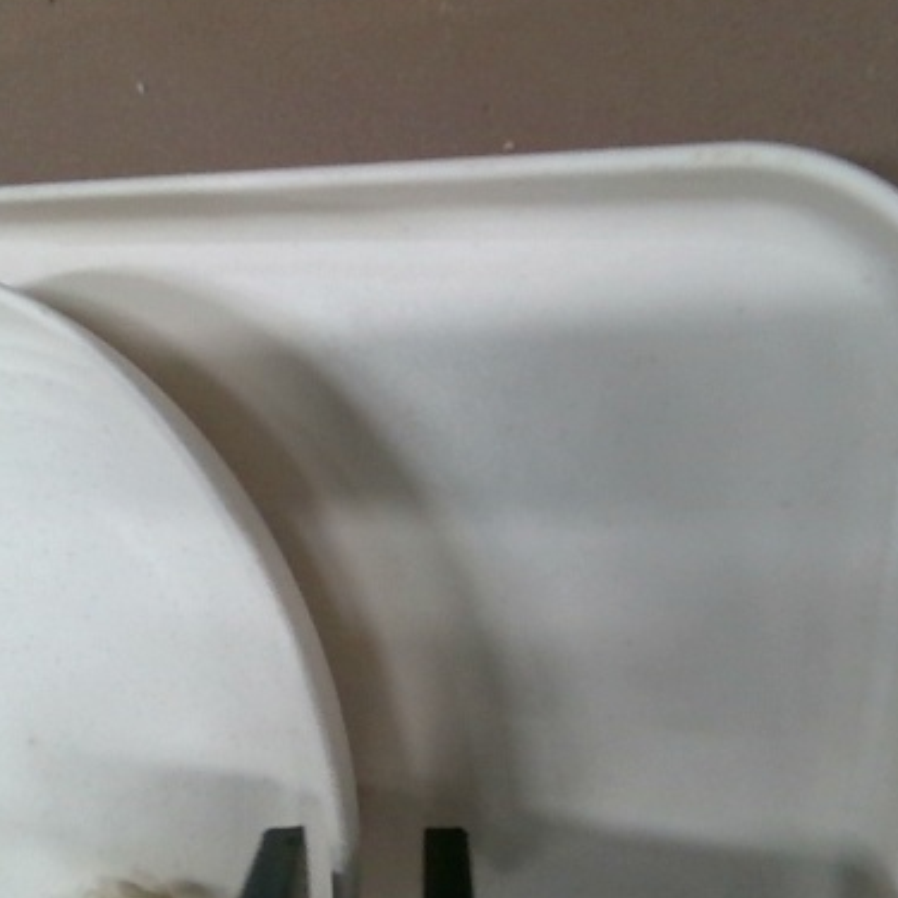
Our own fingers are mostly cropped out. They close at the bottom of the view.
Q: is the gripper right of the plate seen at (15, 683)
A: Yes
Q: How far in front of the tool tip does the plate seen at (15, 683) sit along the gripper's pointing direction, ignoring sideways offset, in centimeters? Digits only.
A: 5.0
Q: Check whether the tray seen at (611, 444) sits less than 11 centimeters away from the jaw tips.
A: Yes
